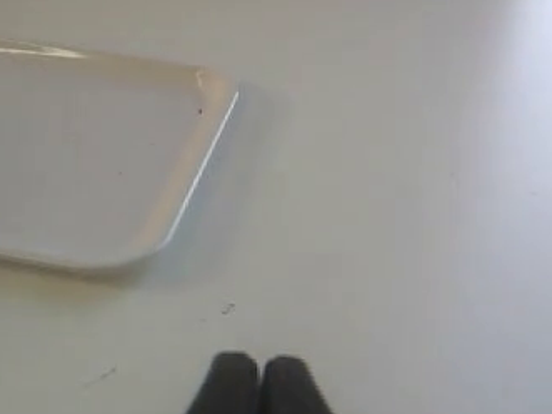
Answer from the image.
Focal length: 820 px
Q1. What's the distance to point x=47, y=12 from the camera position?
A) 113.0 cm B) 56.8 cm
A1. B)

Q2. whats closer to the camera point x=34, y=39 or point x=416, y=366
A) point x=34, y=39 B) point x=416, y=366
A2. B)

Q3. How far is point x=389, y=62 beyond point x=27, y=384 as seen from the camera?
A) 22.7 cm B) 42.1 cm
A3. A)

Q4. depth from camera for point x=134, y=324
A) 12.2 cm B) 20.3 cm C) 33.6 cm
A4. C)

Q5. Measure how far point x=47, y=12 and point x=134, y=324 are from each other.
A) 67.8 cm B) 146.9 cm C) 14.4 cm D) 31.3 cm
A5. D)

